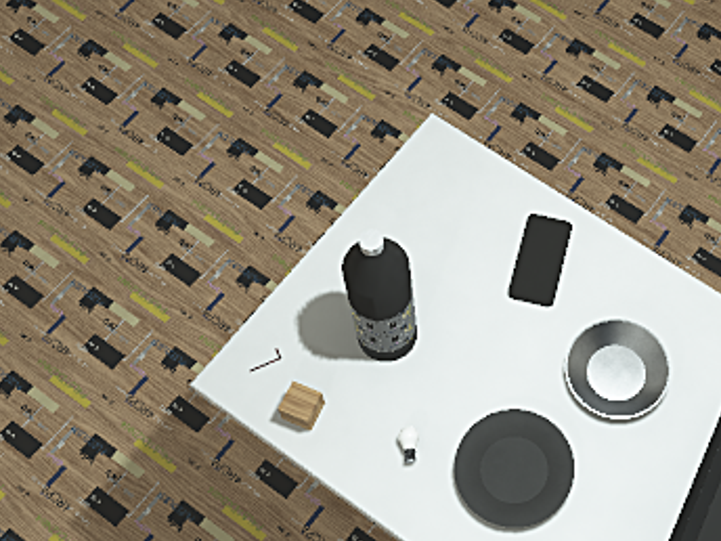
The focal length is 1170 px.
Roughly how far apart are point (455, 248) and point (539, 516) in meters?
0.436

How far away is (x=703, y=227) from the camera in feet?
8.781

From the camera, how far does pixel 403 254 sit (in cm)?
153.6

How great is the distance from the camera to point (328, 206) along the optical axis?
2.785m

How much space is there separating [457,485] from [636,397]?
11.38 inches

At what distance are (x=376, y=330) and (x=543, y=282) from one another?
293mm

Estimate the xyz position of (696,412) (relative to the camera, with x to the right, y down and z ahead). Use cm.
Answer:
(48.6, 20.7, 165.7)

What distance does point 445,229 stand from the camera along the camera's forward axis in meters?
1.819

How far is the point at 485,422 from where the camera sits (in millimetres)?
1664

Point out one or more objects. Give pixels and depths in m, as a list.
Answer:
- bottle [380,296]: 1.525 m
- block [302,405]: 1.670 m
- plate [617,368]: 1.693 m

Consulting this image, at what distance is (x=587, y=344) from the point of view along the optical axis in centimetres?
170.4

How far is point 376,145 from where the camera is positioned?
2846 millimetres

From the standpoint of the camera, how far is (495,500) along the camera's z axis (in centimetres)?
162.6

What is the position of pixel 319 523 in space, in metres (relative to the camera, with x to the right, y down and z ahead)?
(-0.081, 0.520, 2.467)

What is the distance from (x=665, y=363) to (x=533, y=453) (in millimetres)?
235
